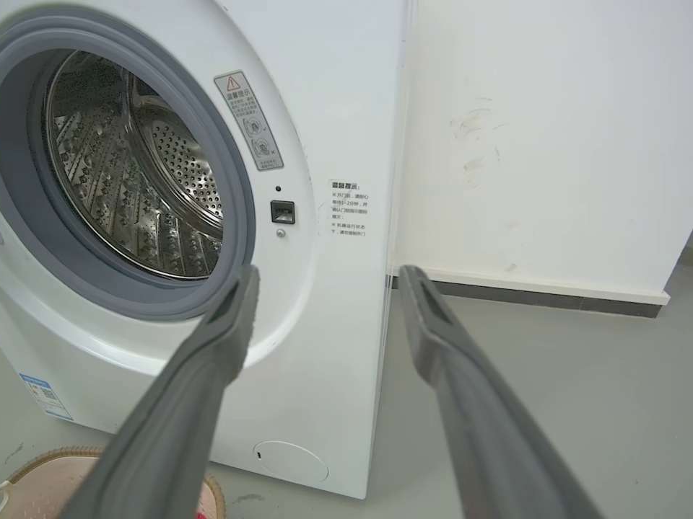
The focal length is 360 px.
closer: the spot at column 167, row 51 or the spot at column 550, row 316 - The spot at column 167, row 51.
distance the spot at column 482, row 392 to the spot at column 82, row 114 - 79.3 cm.
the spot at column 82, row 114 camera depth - 60.3 cm.
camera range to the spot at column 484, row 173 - 84.4 cm.
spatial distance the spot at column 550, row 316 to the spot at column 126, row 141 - 109.4 cm.
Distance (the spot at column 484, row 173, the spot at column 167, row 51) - 73.8 cm.
